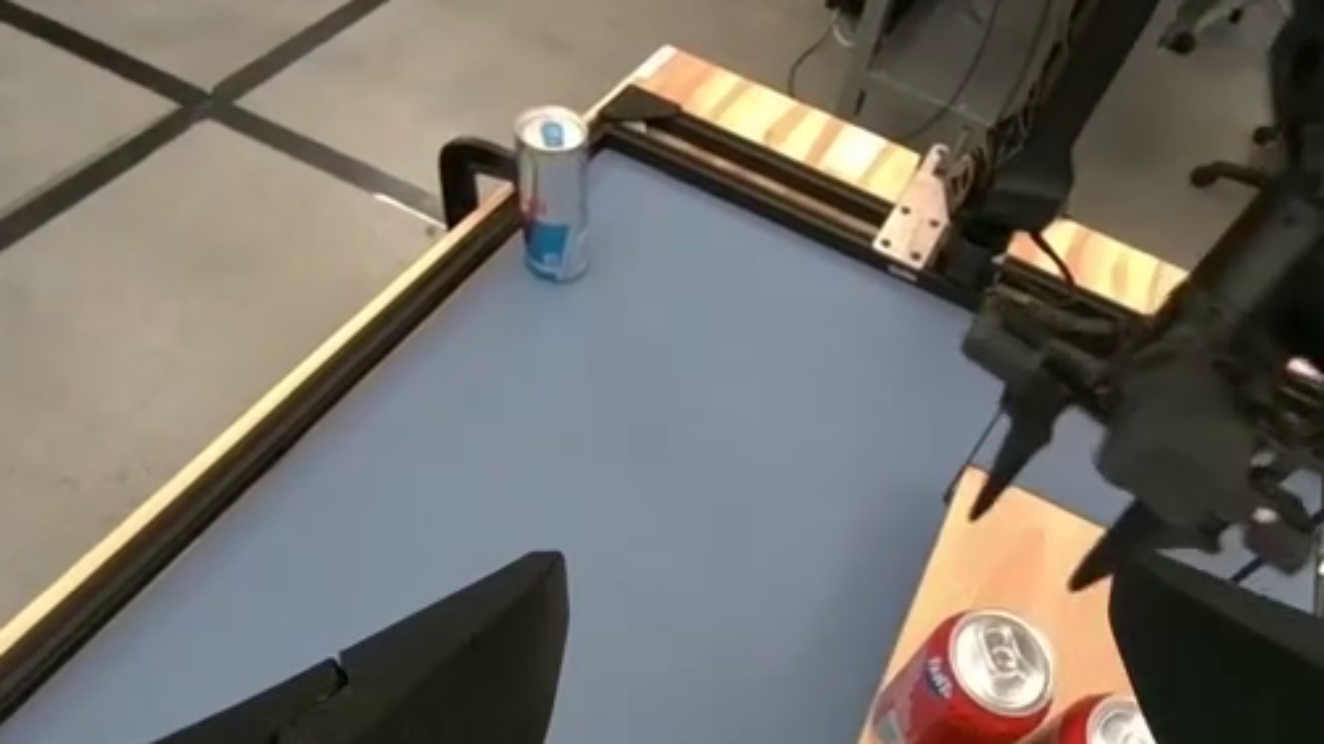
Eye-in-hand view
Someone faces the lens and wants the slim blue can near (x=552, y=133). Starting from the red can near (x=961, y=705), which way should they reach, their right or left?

right

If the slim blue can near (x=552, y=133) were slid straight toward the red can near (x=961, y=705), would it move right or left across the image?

right

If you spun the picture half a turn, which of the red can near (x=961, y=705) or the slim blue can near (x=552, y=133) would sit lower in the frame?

the slim blue can

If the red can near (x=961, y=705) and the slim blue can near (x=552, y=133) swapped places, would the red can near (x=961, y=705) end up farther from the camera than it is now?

yes

